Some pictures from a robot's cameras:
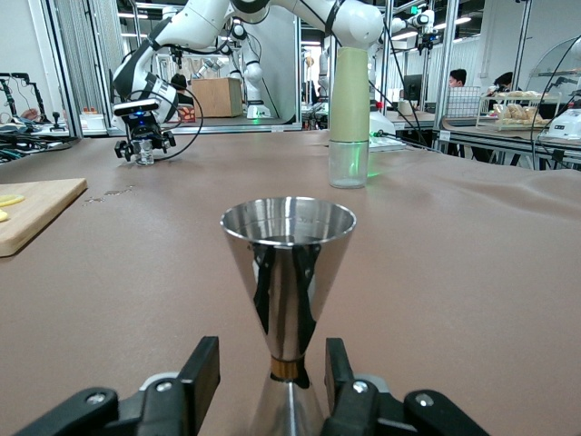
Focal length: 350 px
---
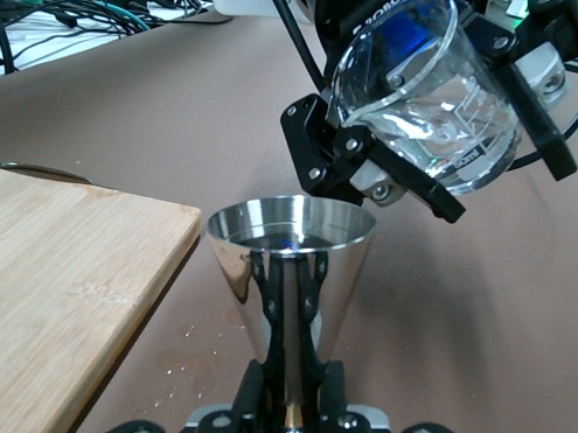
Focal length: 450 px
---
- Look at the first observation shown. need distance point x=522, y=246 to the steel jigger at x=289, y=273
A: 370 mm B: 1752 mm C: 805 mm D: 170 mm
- A: 370 mm
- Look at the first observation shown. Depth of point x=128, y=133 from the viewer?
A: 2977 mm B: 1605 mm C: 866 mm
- C: 866 mm
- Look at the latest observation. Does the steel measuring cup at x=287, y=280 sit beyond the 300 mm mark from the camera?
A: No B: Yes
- A: No
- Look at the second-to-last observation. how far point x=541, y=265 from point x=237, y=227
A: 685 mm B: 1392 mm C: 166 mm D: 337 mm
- D: 337 mm
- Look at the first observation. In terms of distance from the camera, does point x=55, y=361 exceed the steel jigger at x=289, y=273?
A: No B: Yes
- B: Yes
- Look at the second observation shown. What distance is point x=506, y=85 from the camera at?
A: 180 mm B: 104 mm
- A: 180 mm
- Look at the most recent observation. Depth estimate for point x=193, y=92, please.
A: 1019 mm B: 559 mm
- B: 559 mm
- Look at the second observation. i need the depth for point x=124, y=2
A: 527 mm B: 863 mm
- B: 863 mm
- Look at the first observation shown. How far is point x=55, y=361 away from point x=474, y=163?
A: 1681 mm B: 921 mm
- B: 921 mm
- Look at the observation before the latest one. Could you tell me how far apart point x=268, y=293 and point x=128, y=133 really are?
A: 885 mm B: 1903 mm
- A: 885 mm
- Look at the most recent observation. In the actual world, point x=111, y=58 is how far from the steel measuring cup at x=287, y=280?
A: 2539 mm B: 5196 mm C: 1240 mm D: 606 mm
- D: 606 mm
